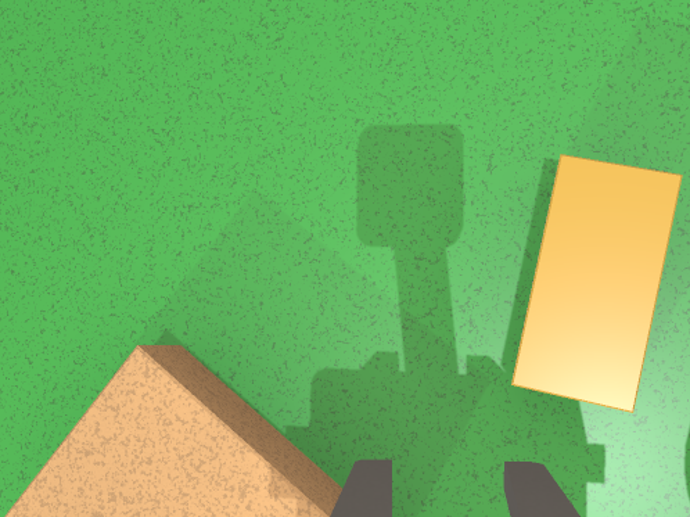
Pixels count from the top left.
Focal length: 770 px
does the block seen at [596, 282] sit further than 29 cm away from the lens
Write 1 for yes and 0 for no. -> 0
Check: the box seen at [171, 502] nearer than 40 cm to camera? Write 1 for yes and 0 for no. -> 1
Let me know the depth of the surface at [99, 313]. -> approximately 26.5 cm
